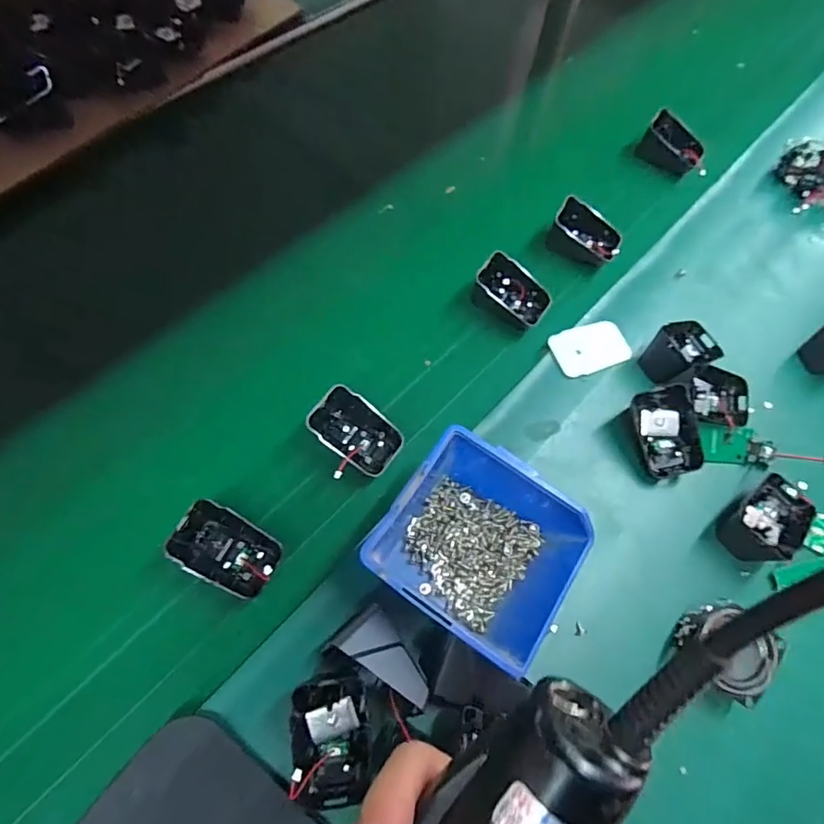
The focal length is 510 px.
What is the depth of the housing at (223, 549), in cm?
35.3
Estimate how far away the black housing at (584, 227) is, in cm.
50.2
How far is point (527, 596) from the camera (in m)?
0.32
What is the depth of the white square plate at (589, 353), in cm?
45.9
